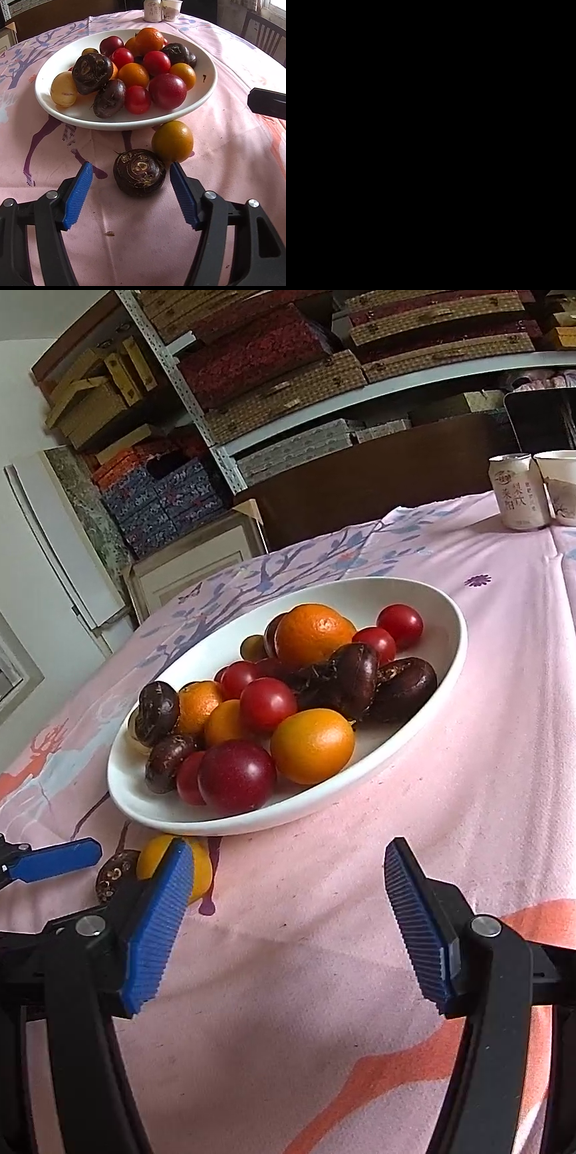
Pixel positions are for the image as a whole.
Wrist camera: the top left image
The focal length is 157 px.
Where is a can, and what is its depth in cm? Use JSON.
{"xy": [153, 10], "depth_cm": 41.7}
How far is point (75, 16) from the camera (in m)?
0.91
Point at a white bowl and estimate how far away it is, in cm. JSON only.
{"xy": [205, 96], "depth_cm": 14.2}
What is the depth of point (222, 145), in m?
0.14
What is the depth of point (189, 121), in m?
0.17
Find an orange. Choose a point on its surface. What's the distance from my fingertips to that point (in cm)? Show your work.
Where the fingertips would meet: pixel (130, 166), depth: about 13.1 cm
Orange: pixel (172, 141), depth: about 11.8 cm
Forward = object depth - fingertip depth = 11.8 - 13.1 = -1.3 cm
Right of the fingertips: about 3.3 cm
Down from the fingertips: about -2.2 cm
Total distance = sqrt(forward^2 + right^2 + down^2) = sqrt((-1.3)^2 + 3.3^2 + (-2.2)^2) = 4.2 cm
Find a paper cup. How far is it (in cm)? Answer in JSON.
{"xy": [171, 9], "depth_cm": 41.4}
